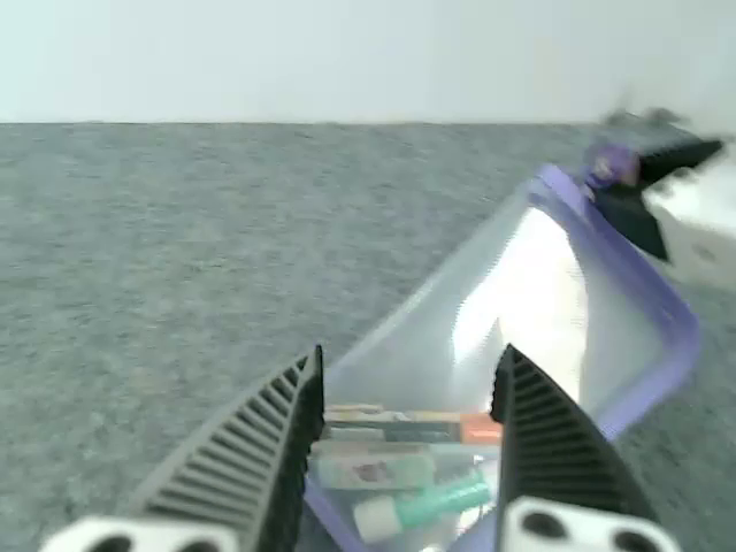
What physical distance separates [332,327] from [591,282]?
170 millimetres

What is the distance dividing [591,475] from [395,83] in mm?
485

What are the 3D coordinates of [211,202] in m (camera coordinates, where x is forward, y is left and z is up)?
(0.411, 0.122, 0.058)

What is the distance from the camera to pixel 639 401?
0.244 metres

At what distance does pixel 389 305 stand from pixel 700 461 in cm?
24.1

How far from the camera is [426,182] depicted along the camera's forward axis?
0.496 m

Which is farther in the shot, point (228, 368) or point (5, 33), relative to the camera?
point (5, 33)

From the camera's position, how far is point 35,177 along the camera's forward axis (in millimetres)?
385

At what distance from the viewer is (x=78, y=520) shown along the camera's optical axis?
9.87 inches

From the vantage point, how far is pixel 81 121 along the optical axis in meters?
0.437

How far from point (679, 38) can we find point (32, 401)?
72.1cm

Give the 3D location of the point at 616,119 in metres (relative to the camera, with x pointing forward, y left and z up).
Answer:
(0.668, -0.321, 0.202)

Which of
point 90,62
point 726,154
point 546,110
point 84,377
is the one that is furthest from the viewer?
point 546,110

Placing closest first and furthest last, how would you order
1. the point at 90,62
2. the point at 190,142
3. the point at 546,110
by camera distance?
the point at 90,62 → the point at 190,142 → the point at 546,110

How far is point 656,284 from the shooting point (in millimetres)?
256

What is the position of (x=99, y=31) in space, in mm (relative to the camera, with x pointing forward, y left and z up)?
(395, 202, 186)

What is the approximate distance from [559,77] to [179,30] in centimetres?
40.2

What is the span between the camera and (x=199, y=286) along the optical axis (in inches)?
14.01

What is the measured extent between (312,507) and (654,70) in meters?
0.638

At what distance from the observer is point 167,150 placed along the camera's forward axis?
0.440m

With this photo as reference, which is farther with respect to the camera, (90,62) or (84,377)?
(90,62)

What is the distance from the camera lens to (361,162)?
49.1cm

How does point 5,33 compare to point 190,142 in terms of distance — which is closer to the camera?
point 5,33
